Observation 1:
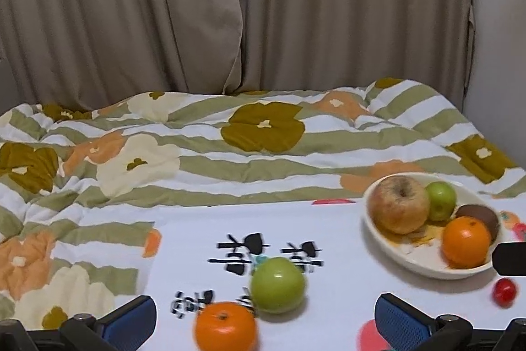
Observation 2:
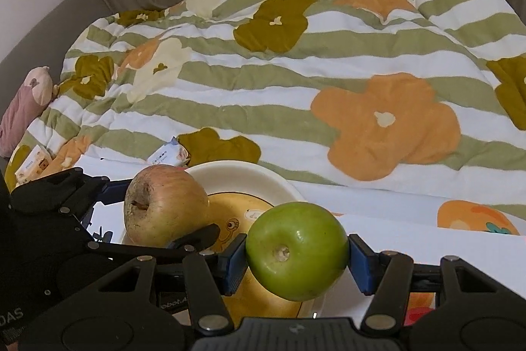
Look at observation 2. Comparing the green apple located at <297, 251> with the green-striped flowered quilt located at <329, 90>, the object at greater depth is the green-striped flowered quilt.
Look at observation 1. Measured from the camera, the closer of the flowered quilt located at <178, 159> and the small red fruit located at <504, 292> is the small red fruit.
